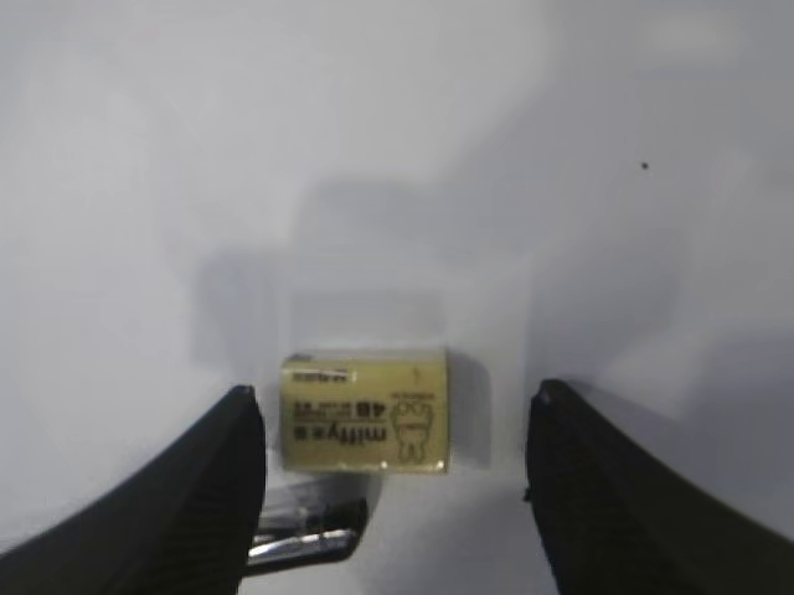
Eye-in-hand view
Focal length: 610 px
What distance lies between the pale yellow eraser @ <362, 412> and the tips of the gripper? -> 1.0 centimetres
